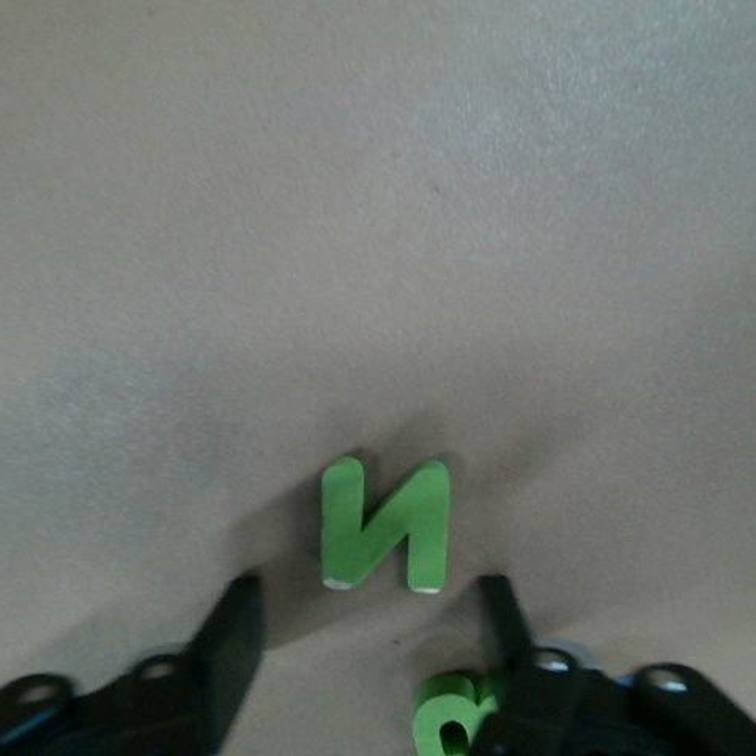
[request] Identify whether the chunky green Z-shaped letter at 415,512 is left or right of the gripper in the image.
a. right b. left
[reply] a. right
